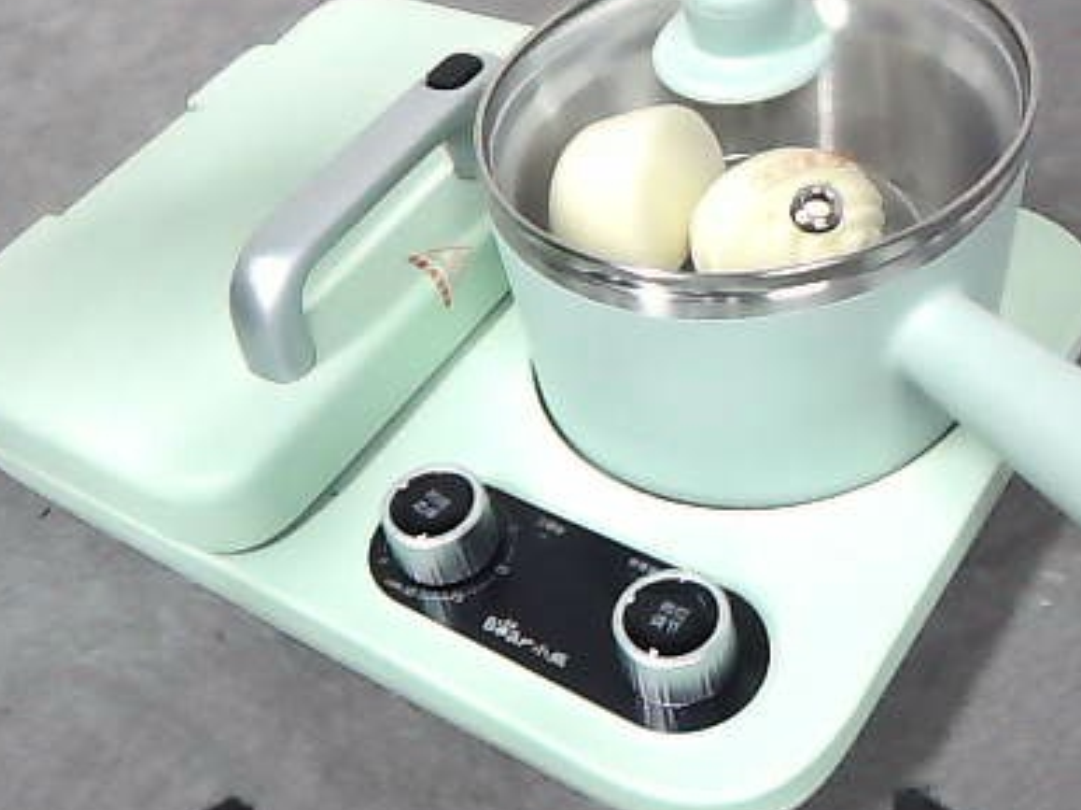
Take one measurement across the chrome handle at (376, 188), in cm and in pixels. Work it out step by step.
Real span: about 13.0 cm
Opposite edges: (242, 347), (489, 57)
Span in the image = sqrt((489 - 242)^2 + (347 - 57)^2) = 381 px
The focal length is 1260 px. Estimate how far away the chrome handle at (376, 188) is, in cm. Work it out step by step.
Depth = focal length * real span / span in the image = 1260 * 13.0 / 381 = 43.0 cm
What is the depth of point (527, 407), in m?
0.42
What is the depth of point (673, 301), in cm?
32.1
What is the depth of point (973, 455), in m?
0.38
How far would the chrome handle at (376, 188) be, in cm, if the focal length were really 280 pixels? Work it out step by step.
Depth = focal length * real span / span in the image = 280 * 13.0 / 381 = 9.6 cm
